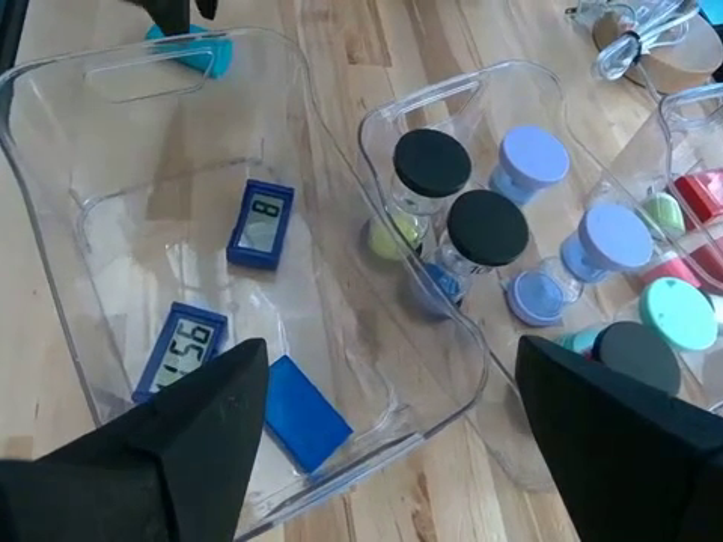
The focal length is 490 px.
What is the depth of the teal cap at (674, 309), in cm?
25.4
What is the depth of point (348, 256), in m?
0.360
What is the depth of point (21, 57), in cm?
38.3
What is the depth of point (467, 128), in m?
0.379
